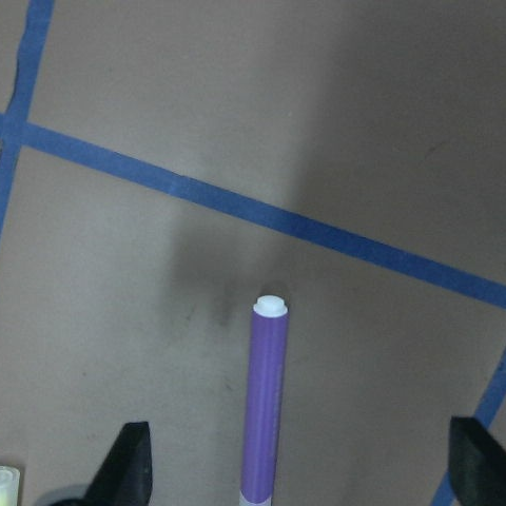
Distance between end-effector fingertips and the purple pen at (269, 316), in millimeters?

59

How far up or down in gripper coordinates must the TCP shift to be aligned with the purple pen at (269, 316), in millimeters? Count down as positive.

-25

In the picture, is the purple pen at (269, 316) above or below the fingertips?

above

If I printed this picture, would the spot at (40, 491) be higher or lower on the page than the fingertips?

lower

